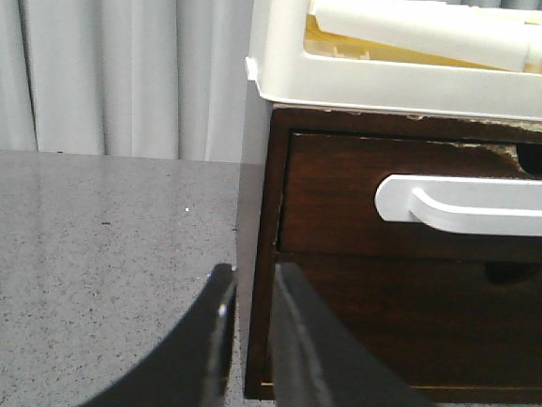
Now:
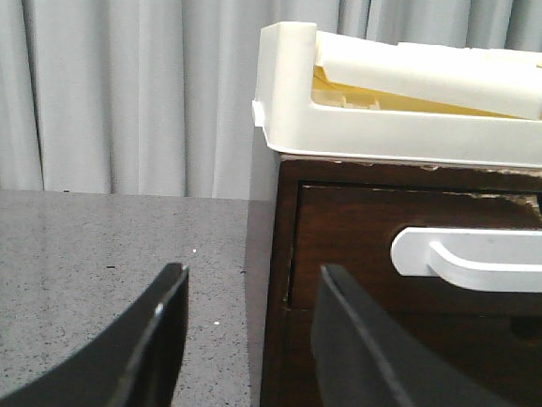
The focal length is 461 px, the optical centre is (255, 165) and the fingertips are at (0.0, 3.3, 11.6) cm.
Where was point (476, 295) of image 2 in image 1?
[455, 239]
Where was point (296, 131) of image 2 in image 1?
[288, 80]
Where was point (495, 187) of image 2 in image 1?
[477, 136]
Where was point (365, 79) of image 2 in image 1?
[356, 28]
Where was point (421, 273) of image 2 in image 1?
[404, 219]
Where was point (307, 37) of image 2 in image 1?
out of view
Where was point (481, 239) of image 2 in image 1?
[461, 186]
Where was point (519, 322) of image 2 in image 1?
[493, 267]
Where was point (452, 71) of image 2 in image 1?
[442, 23]
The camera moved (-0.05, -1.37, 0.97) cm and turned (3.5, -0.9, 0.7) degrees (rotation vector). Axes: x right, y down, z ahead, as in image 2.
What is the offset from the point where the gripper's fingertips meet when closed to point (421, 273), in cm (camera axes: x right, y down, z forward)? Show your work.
Match in image 1: (404, 219)
Lens distortion: small
Without the rotation = (404, 219) rotated by (-3.5, 0.9, -0.7) degrees = (414, 246)
Shift in y = 246 - 273 = -27 px
Pixels from centre = 246 - 165 = 81 px
Depth = (focal length * move down - pixels from centre * move ahead) / shift = (461 * (-1.37) - 81 * 0.97) / (-27) = (-631.57 - 78.57) / (-27) = -710.14 / (-27) = 26.3 cm
Right of the camera = (x - centre x) * depth / focal length = (421 - 255) * 26.3 / 461 = 9.5 cm
Down from the camera = (y - centre y) * depth / focal length = (273 - 165) * 26.3 / 461 = 6.2 cm
From the fingertips = (right, down, depth) - fingertips = (9.5, 6.2, 26.3) - (0.0, 3.3, 11.6) = (9.5, 2.9, 14.7) cm
Would closing now pinch that exact spot? no
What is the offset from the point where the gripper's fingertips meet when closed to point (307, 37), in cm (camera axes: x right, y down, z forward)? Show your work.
Match in image 1: out of view, so can't triangulate
Depth: about 24.9 cm
Right of the camera = (x - centre x) * depth / focal length = (307 - 255) * 24.9 / 461 = 2.8 cm
Down from the camera = (y - centre y) * depth / focal length = (37 - 165) * 24.9 / 461 = -6.9 cm
From the fingertips = (right, down, depth) - fingertips = (2.8, -6.9, 24.9) - (0.0, 3.3, 11.6) = (2.8, -10.2, 13.3) cm
Would closing now pinch that exact spot? no
